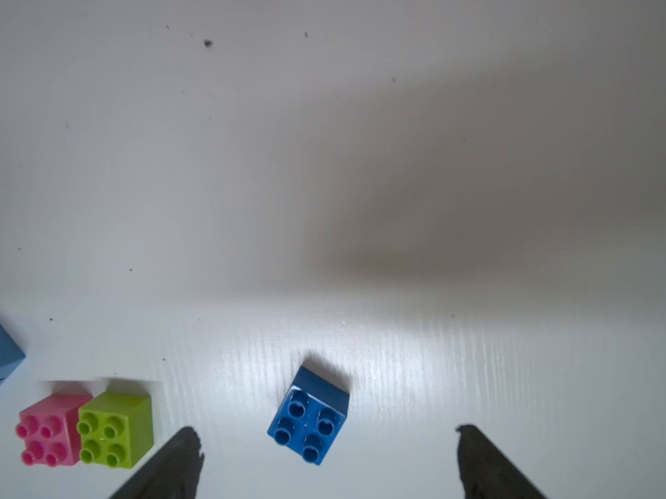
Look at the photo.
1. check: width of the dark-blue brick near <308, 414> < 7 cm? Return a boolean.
True
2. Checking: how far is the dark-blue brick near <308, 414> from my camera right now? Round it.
Around 16 cm.
